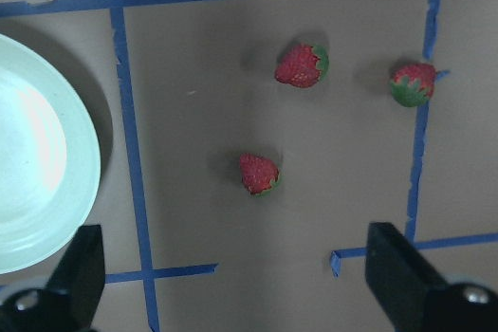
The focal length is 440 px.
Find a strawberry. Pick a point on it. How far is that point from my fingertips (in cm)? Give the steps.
Where the fingertips would meet: at (233, 236), depth ≈ 15.9 cm
Strawberry: at (303, 67), depth ≈ 31.2 cm
Forward = object depth - fingertip depth = 31.2 - 15.9 = 15.3 cm
Right of the fingertips ≈ 5.9 cm
Down from the fingertips ≈ -8.1 cm
Distance = √(forward² + right² + down²) = √(15.3² + 5.9² + (-8.1)²) = 18.3 cm
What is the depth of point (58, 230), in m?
0.356
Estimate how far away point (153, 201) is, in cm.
37.3
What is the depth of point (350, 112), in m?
0.360
